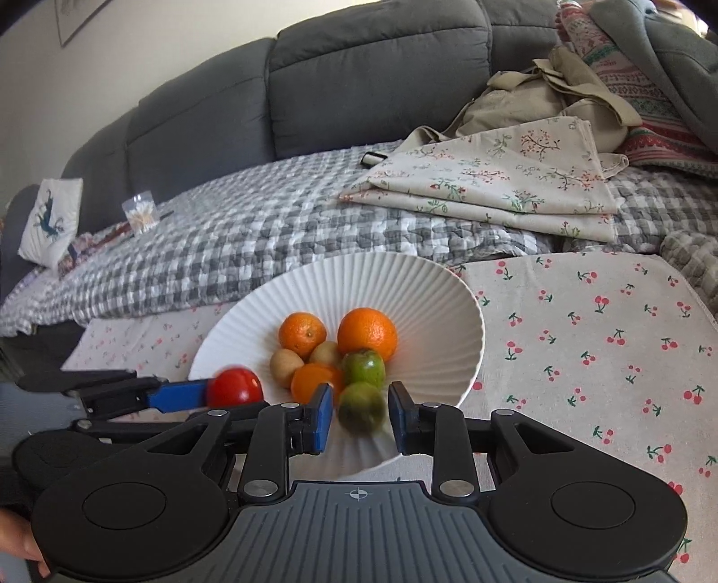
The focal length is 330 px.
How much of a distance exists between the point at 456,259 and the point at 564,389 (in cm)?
15.6

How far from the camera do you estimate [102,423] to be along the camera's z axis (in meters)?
0.111

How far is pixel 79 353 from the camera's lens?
0.397 metres

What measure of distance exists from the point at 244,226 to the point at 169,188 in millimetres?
699

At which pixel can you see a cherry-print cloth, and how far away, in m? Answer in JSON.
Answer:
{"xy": [584, 337], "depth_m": 0.208}

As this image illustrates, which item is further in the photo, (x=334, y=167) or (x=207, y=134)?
(x=207, y=134)

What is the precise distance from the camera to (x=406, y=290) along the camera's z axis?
269 millimetres

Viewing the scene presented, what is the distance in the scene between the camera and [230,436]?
0.084 metres

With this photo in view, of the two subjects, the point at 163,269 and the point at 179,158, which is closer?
the point at 163,269

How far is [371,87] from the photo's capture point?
0.646 m

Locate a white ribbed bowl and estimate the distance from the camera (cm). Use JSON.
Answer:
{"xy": [440, 314], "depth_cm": 23.5}

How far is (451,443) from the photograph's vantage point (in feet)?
0.243

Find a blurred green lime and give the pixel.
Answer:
(361,407)

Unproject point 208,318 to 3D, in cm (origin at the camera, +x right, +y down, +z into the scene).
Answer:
(-17.6, 0.9, 36.3)

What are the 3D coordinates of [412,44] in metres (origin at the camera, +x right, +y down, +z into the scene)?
(0.121, -0.618, 0.590)

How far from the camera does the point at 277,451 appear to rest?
2.78 inches

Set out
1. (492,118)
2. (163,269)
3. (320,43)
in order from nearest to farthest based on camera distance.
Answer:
1. (163,269)
2. (492,118)
3. (320,43)

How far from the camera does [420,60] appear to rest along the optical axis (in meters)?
0.597

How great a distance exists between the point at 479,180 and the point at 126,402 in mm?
392

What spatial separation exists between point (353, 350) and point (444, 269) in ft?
0.322
